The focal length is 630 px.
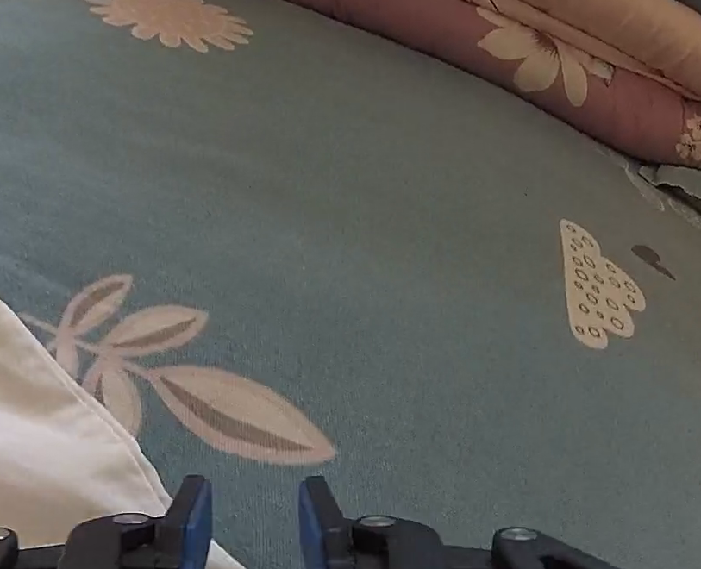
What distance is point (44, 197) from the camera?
27.1 cm

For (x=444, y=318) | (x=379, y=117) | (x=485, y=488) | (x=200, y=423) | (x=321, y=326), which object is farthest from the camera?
(x=379, y=117)

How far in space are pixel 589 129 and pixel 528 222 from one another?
31.8 cm

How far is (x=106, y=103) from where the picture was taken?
0.355m

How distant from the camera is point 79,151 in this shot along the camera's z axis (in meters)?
0.309

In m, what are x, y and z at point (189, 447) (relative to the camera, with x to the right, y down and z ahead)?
(-0.052, 0.053, 0.201)

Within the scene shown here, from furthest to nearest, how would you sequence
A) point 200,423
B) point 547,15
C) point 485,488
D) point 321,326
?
point 547,15, point 321,326, point 485,488, point 200,423

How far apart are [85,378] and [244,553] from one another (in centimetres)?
8.2

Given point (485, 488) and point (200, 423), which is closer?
point (200, 423)

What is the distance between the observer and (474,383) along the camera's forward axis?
0.276 m

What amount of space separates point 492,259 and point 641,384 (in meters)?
0.110

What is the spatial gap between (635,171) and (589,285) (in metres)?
0.340

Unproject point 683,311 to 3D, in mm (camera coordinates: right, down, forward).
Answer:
(241, 14, 419)

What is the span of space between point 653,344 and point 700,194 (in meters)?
0.369

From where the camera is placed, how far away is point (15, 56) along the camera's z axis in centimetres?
36.7

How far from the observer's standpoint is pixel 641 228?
1.661ft

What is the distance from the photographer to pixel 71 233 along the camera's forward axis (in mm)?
260

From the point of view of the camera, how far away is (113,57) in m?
0.409

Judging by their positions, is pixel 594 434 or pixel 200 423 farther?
pixel 594 434

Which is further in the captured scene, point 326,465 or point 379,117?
point 379,117

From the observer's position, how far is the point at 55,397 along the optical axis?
7.40 inches

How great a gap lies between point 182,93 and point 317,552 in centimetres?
35.6

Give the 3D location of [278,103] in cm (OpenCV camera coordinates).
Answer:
(-4.7, -12.5, 42.8)
